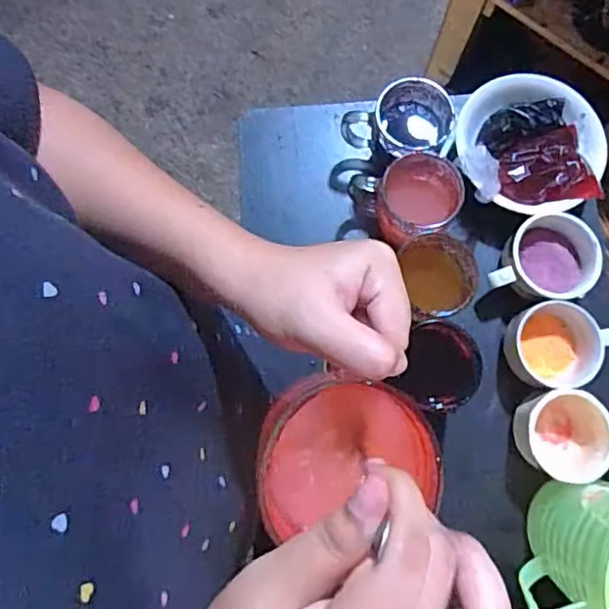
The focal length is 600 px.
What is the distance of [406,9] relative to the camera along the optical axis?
138.4 centimetres

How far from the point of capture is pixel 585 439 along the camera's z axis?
59.9 centimetres

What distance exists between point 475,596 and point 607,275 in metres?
0.62

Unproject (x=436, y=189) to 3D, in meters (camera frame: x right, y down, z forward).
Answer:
(0.131, -0.116, 0.571)

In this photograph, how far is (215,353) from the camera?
1.291 feet

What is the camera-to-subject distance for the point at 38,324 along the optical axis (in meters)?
0.25

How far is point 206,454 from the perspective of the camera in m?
0.38

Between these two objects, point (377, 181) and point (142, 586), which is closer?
point (142, 586)

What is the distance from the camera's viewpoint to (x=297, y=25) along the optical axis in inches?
55.06

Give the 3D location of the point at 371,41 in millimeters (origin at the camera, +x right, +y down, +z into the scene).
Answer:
(170, -667, 1404)

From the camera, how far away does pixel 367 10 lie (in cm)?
139.5

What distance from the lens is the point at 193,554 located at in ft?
1.17

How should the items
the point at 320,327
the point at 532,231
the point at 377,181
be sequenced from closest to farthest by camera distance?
the point at 320,327
the point at 377,181
the point at 532,231

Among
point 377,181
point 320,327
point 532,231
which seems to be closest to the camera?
point 320,327

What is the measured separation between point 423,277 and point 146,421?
0.33 metres

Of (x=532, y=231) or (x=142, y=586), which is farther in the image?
(x=532, y=231)

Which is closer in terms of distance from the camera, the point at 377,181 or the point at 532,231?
the point at 377,181

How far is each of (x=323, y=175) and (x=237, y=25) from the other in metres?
0.92

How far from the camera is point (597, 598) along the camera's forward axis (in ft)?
1.45

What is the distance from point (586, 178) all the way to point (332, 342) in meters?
0.43

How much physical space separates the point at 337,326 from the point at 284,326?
0.03 m

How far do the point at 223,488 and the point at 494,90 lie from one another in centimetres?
47.7

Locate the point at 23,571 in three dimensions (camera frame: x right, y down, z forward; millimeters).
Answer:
(-97, 88, 242)
